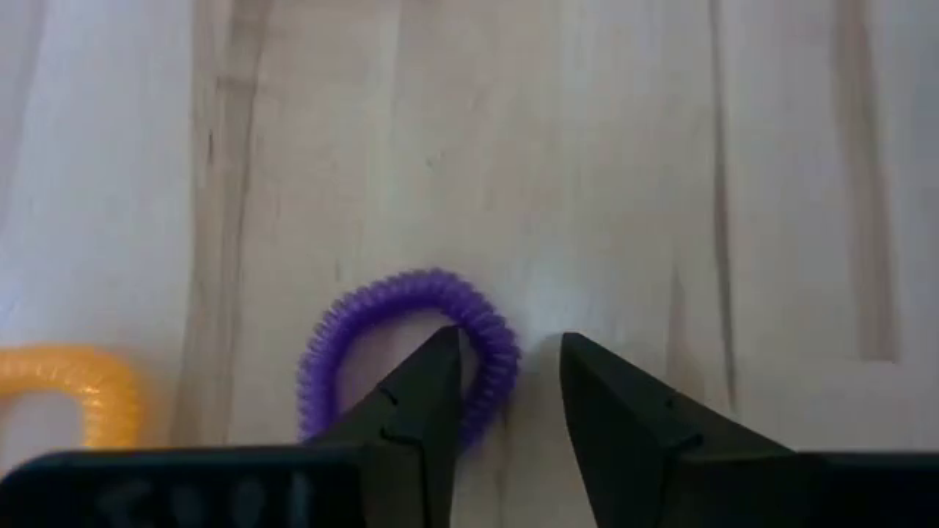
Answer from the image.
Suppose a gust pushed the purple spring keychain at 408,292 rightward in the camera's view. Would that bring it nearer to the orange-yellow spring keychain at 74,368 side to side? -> no
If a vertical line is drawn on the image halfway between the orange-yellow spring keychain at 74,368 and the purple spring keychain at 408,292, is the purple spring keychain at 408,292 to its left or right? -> right
